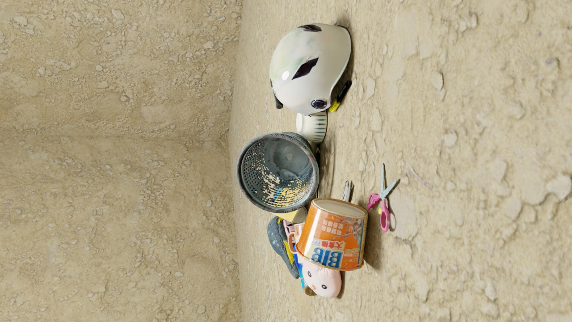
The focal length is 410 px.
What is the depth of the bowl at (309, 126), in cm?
116.6
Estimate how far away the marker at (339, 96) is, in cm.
100.5
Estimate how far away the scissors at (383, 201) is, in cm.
79.1
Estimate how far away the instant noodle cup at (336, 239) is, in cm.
86.9
